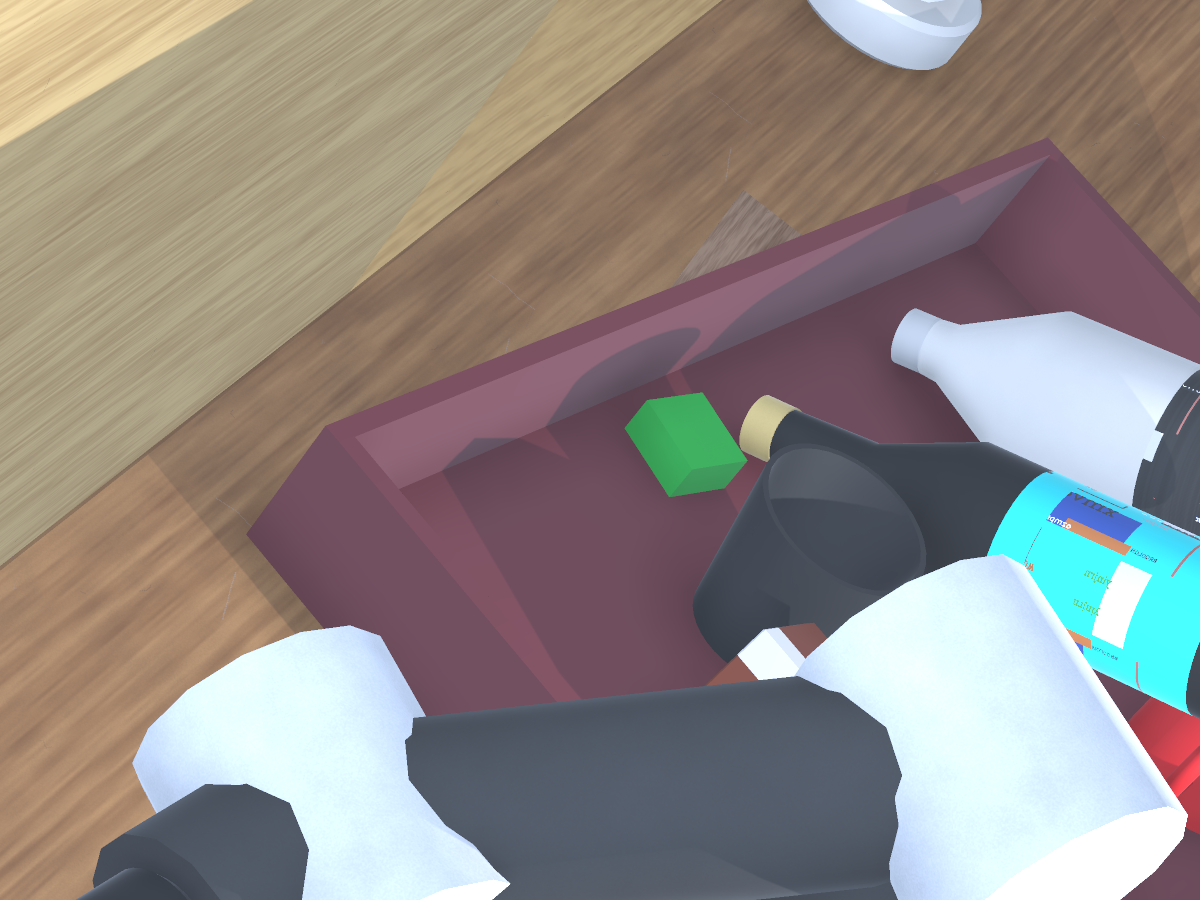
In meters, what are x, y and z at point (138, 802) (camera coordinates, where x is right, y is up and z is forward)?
(-0.185, -0.141, 1.626)

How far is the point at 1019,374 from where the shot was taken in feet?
6.61

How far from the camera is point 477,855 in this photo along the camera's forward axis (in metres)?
1.27

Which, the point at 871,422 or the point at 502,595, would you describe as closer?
the point at 502,595

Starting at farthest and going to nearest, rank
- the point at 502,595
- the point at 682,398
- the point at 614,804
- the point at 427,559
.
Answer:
the point at 682,398
the point at 502,595
the point at 427,559
the point at 614,804

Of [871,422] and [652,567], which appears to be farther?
[871,422]

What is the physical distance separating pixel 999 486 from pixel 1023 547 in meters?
0.03

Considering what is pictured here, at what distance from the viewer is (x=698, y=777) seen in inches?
50.13

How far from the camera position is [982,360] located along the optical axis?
80.22 inches

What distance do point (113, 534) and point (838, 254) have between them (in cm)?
46.8

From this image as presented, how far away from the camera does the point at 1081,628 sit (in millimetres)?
1856

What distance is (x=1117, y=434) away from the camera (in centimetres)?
199.2

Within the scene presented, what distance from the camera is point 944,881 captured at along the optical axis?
1260 mm

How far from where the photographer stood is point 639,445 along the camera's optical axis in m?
1.94

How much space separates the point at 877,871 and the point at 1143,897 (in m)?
0.66

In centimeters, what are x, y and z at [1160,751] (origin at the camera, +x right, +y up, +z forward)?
(27.0, -14.5, 196.0)

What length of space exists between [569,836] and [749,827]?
0.06m
